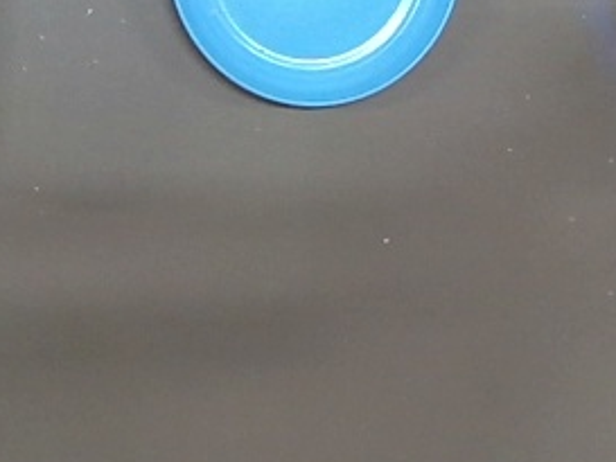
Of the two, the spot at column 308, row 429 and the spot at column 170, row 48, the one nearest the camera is the spot at column 170, row 48.
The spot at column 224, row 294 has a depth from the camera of 65.0 centimetres.
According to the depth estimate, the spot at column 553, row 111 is 66.0 centimetres from the camera.
